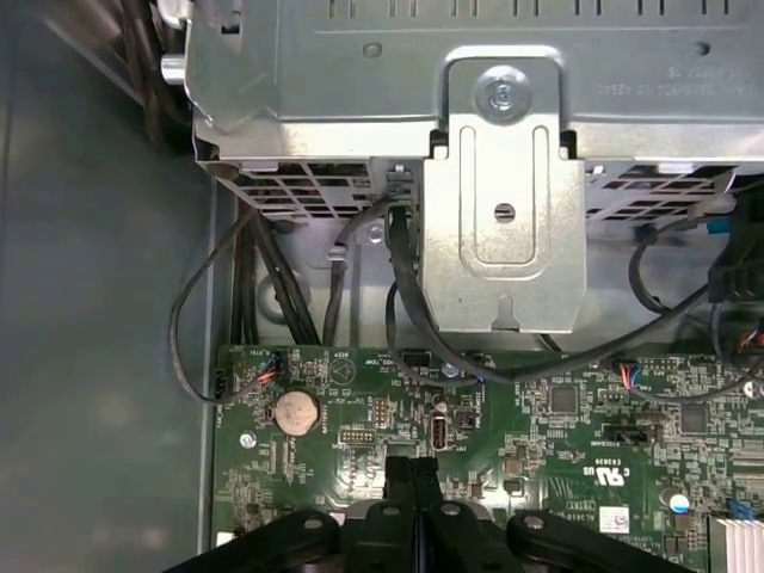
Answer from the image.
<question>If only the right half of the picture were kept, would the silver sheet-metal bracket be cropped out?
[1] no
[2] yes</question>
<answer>1</answer>
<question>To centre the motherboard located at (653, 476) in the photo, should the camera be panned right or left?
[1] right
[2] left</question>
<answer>1</answer>
